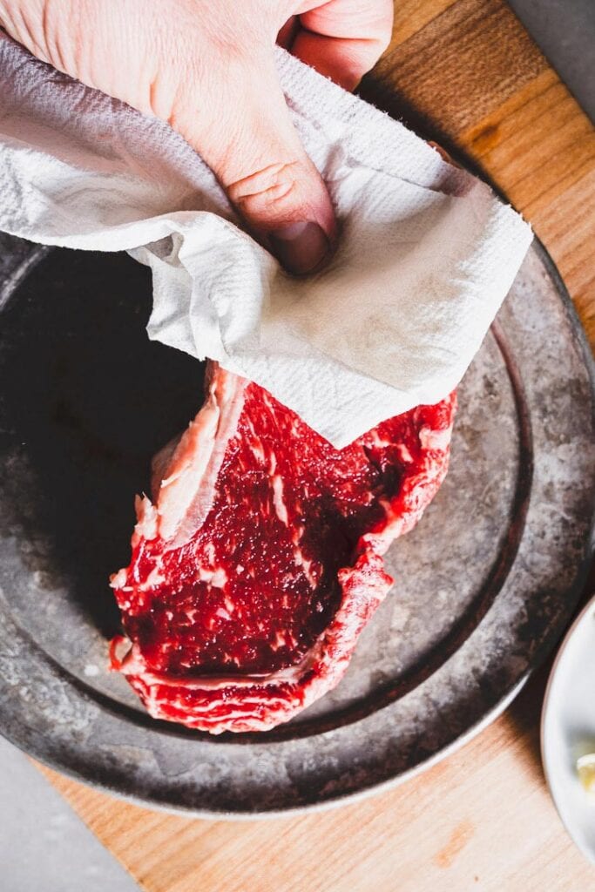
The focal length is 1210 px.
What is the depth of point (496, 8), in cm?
41.7
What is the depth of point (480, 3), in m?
0.42
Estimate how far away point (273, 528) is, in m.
0.40
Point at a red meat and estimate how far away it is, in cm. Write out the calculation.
Location: (264, 557)
Edges: (152, 714), (451, 396)
Span in pixels = sqrt((451 - 152)^2 + (714 - 396)^2) = 436 px
Real span ≈ 14.5 cm
Depth = focal length * real span / span in pixels = 1210 * 14.5 / 436 = 40.2 cm
